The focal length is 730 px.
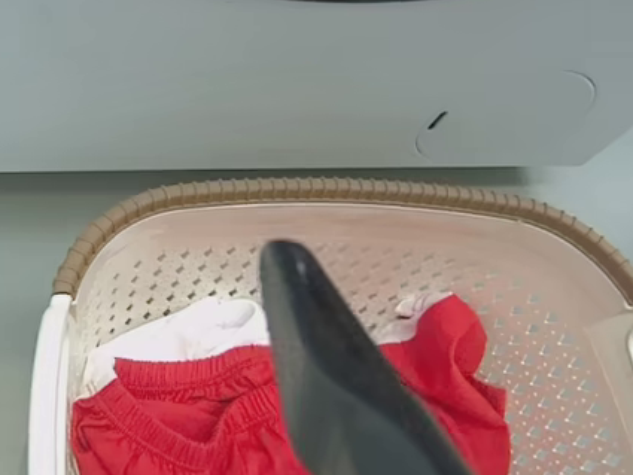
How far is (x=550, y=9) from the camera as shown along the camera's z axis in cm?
41.6

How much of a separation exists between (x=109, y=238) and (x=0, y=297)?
163 mm

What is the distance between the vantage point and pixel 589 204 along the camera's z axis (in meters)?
0.66

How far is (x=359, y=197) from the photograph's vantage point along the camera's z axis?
1.198 ft

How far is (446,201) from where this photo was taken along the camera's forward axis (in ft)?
1.24

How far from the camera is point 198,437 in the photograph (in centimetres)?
37.4

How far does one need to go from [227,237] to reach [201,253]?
0.059 ft

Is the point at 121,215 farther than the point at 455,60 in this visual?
No

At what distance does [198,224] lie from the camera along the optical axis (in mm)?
349

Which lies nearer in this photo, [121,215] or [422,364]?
[121,215]

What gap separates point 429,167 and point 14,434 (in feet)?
1.10

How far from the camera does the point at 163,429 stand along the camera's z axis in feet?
1.16

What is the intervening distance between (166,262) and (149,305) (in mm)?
40

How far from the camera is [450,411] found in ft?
1.47

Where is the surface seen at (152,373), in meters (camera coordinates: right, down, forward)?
(-0.087, 0.074, 0.387)

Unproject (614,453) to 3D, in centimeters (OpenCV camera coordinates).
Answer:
(14.5, 10.9, 41.3)

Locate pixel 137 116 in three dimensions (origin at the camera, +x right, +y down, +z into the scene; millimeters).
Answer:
(-104, -72, 420)

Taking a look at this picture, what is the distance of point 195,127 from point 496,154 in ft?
0.72

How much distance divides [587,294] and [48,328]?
0.28m

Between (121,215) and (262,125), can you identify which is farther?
(262,125)

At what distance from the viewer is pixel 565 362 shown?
1.430 ft
